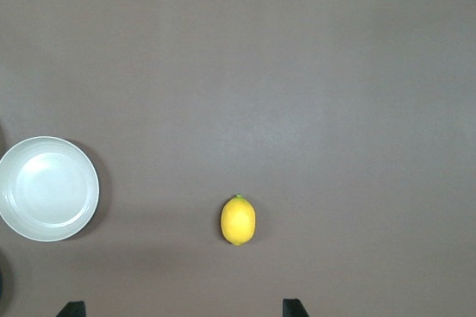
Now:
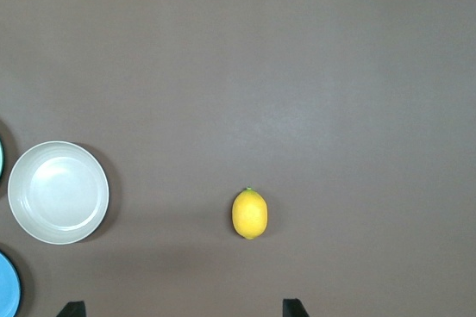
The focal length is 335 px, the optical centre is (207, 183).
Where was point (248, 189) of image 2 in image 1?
[238, 197]
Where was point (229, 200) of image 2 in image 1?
[219, 206]
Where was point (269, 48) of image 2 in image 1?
[266, 61]
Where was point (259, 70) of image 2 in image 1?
[255, 81]
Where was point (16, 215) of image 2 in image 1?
[0, 210]
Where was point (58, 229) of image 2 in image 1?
[43, 226]
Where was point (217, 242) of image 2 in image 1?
[204, 246]
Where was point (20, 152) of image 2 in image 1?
[8, 145]
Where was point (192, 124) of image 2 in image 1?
[187, 129]
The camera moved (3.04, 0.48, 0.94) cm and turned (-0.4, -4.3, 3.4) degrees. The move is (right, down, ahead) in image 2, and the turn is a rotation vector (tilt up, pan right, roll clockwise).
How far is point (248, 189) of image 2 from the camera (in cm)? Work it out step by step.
Match in image 1: (238, 197)
Lens distortion: small
Without the rotation = (238, 197) rotated by (0.4, 4.3, -3.4) degrees = (264, 192)
Parallax in x = 264 − 248 = 16 px
Pixels from centre = 264 − 207 = 57 px
Depth = (focal length × move right − pixels from centre × move ahead) / parallax = (335 × 3.04 − 57 × 0.94) / 16 = (1018.4 − 53.58) / 16 = 964.82 / 16 = 60.3 cm
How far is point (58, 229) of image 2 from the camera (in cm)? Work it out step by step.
Match in image 1: (43, 226)
Lens distortion: small
Without the rotation = (43, 226) rotated by (0.4, 4.3, -3.4) degrees = (76, 231)
Parallax in x = 76 − 58 = 18 px
Pixels from centre = 76 − 207 = -131 px
Depth = (focal length × move right − pixels from centre × move ahead) / parallax = (335 × 3.04 − (-131) × 0.94) / 18 = (1018.4 − (-123.14)) / 18 = 1141.54 / 18 = 63.4 cm
